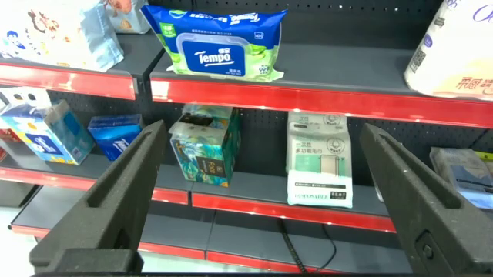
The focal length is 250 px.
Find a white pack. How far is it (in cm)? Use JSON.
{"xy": [127, 18], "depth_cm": 48.3}
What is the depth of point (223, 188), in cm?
69.6
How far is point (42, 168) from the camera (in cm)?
74.8
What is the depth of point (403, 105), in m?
0.39
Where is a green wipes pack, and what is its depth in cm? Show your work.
Location: (219, 46)
Edge pixels: (161, 42), (278, 46)
Span in the image = sqrt((278 - 161)**2 + (46 - 42)**2) = 117 px
Actual span ~ 17.3 cm
Distance = focal length * actual span / span in the image = 250 * 17.3 / 117 = 37.0 cm
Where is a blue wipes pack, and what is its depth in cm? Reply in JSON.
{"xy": [115, 130], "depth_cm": 67.7}
